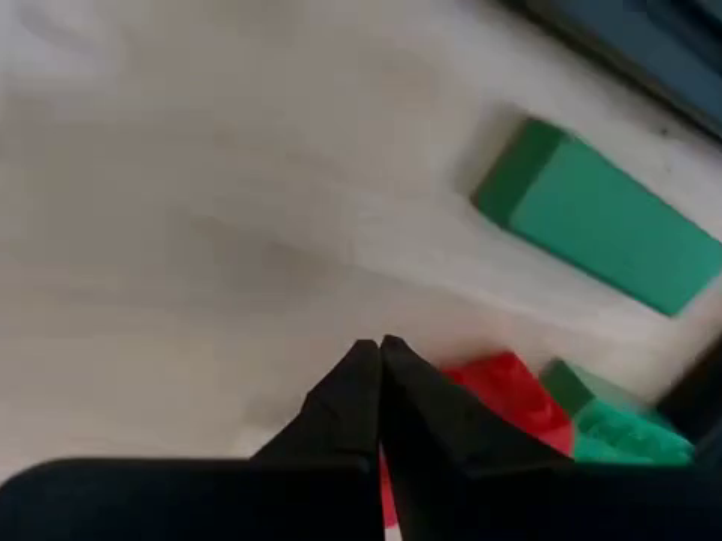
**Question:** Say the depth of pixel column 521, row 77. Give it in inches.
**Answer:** 4.2

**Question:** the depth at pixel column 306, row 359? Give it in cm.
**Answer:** 13.2

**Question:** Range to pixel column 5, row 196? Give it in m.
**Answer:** 0.089

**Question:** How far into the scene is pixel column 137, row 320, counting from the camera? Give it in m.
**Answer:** 0.111

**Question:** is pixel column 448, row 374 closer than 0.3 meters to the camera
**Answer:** Yep

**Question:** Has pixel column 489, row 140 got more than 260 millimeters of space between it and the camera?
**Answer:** Nope

